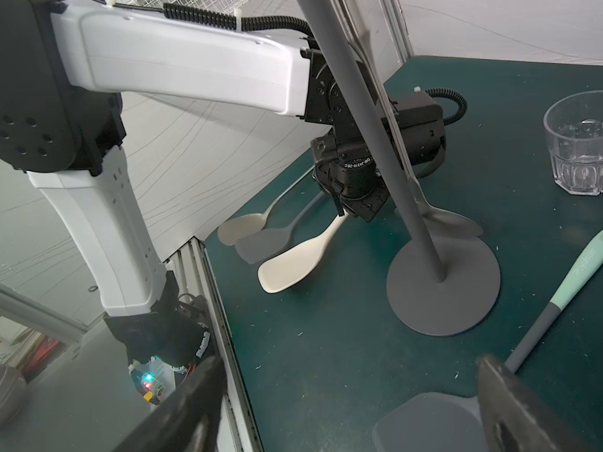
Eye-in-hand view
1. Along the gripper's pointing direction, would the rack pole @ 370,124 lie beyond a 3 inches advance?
Yes.
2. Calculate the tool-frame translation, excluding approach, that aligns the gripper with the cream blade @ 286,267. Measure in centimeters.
It's 9.9 centimeters left and 22.2 centimeters down.
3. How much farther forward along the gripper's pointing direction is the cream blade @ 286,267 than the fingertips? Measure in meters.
It's 0.333 meters.
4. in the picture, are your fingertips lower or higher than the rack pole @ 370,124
The fingertips are lower in the picture.
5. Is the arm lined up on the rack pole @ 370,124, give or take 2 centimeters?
No.
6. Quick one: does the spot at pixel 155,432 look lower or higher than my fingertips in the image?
In the image, the spot at pixel 155,432 appears lower than the fingertips.
